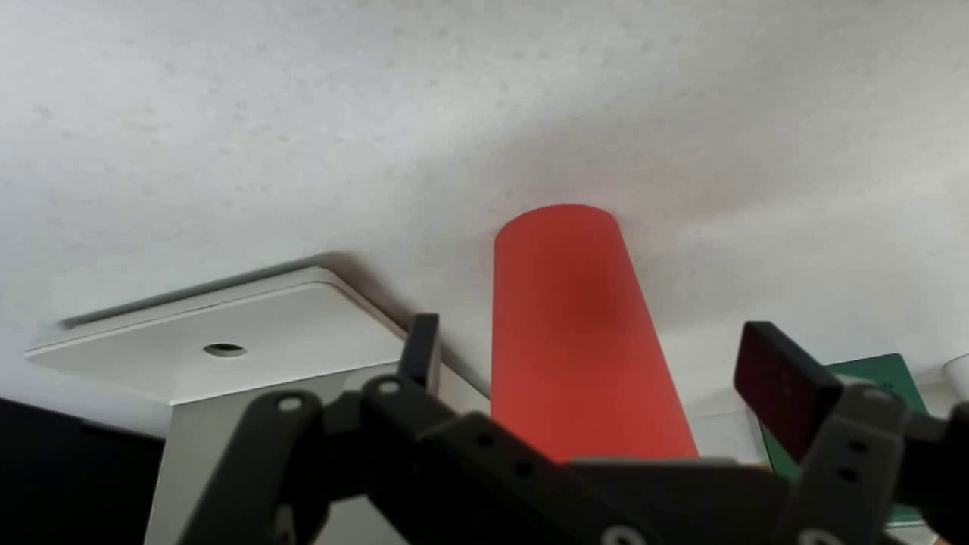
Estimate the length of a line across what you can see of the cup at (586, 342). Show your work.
Physical size ≈ 6.5 cm
Edge pixels: (490, 377), (651, 320)
Size in pixels = √((651 − 490)² + (377 − 320)²) = 171 px
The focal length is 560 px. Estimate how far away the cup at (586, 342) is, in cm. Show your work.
Depth = focal length × physical size ÷ size in pixels = 560 × 6.5 ÷ 171 = 21.3 cm
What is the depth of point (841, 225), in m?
0.269
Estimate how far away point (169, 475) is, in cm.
34.2
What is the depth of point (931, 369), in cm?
49.4
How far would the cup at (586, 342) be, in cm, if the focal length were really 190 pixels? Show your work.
Depth = focal length × physical size ÷ size in pixels = 190 × 6.5 ÷ 171 = 7.2 cm
